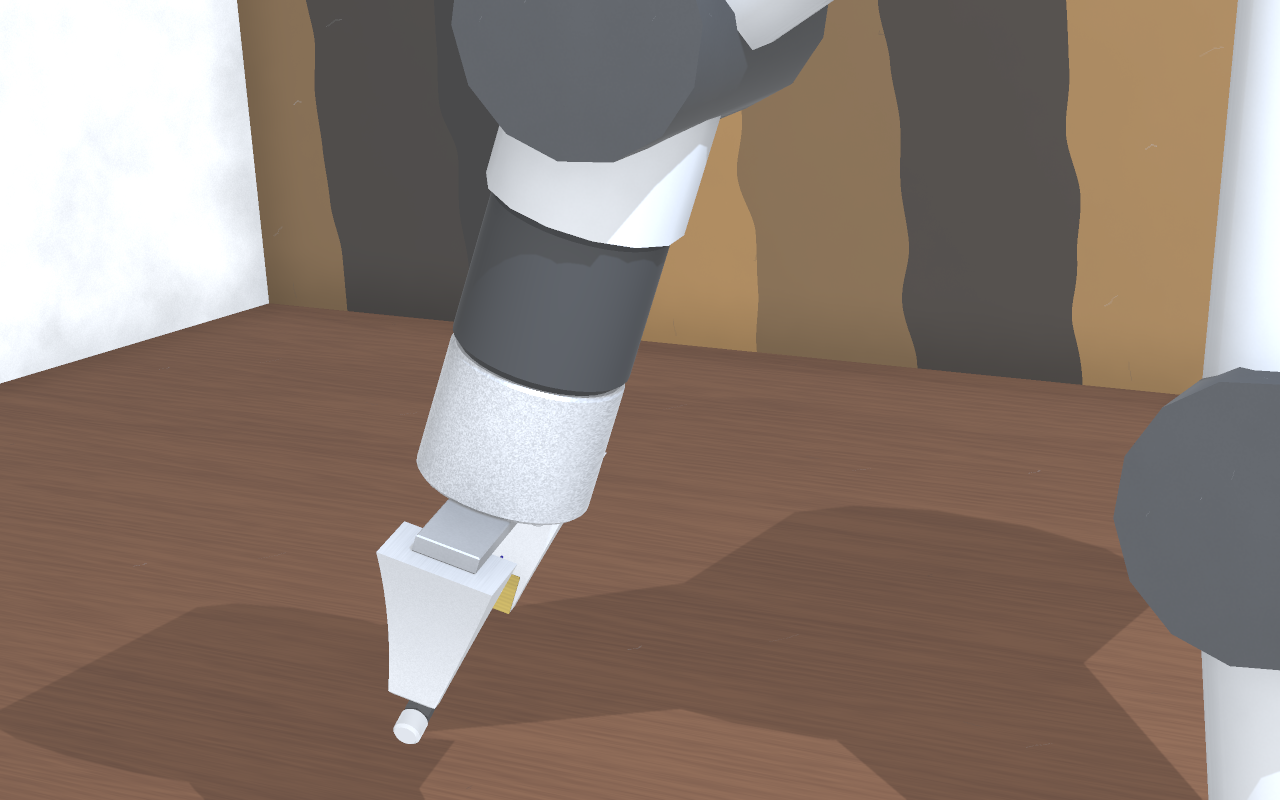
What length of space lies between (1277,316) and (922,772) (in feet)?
1.177

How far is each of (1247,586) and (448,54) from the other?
115.9 cm

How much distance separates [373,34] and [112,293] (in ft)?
0.715

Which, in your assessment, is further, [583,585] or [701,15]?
[583,585]

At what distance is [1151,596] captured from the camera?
1.081 meters

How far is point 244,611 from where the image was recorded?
1.646 m

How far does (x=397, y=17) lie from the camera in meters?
2.179

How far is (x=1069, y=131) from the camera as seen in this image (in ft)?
6.226

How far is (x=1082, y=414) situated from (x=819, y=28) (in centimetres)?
70.8

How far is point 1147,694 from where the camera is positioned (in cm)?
143.5

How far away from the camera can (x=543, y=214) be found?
1.165 m

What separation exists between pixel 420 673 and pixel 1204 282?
30.07 inches

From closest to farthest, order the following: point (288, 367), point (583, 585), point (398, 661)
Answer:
point (398, 661) < point (583, 585) < point (288, 367)

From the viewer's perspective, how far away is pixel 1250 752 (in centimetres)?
109.6

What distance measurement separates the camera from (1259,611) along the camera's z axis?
106.6 cm

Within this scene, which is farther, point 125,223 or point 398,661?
point 125,223

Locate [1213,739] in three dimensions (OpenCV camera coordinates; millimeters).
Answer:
(171, 101, 1112)

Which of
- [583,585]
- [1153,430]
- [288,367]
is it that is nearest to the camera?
[1153,430]

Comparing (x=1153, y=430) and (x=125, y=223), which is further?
(x=125, y=223)

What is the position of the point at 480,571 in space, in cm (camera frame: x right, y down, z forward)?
(-5.1, 5.4, 118.1)

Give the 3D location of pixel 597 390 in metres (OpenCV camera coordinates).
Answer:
(-0.014, -0.003, 1.195)

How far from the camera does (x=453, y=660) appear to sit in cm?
119.9

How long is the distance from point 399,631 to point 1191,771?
31.9 centimetres
